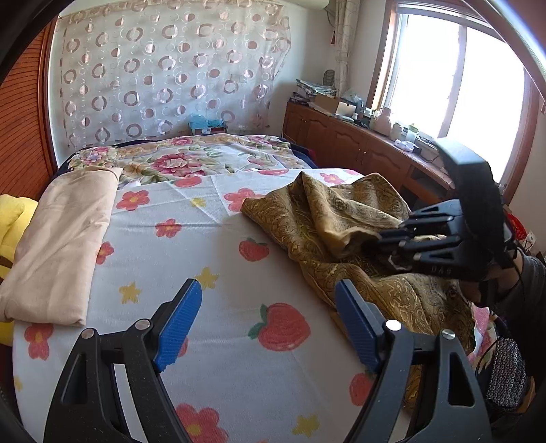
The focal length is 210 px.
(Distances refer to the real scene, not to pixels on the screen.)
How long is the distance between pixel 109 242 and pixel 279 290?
20.8 cm

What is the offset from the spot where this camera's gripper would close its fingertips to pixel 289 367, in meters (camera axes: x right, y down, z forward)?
(0.017, 0.075, 0.012)

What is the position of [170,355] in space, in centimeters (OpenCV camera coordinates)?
(-3.8, 4.9, 6.7)

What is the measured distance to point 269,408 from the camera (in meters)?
0.114

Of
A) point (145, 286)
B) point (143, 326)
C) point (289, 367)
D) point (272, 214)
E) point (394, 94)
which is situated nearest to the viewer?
point (143, 326)

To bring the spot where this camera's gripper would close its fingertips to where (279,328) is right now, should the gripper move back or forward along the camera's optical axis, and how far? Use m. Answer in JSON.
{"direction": "forward", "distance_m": 0.039}

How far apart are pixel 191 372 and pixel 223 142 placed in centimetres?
125.6

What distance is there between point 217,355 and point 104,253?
171mm

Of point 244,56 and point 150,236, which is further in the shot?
point 244,56

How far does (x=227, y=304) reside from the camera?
0.588ft

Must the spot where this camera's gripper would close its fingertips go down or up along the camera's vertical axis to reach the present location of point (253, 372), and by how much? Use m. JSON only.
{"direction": "down", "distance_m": 0.075}

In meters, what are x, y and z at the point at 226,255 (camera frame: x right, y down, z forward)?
(-0.044, 0.027, 0.223)

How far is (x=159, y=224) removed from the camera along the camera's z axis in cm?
24.1

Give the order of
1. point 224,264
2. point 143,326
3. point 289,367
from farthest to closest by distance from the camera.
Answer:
point 224,264, point 289,367, point 143,326

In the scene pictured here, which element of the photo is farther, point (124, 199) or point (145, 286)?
point (124, 199)

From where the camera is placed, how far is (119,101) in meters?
1.222

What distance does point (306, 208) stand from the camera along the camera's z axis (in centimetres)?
24.6

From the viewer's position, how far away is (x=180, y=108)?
5.082 feet

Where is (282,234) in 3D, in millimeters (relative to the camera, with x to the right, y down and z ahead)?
(15, 5, 225)

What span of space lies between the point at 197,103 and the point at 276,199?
185.9 cm

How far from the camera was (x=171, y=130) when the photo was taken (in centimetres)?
163.8

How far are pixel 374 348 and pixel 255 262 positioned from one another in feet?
0.555

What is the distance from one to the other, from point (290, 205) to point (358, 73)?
83.71 inches

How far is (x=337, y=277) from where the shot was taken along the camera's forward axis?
174 mm

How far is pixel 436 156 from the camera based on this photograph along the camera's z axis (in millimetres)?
1119

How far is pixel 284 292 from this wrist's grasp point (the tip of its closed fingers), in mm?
74
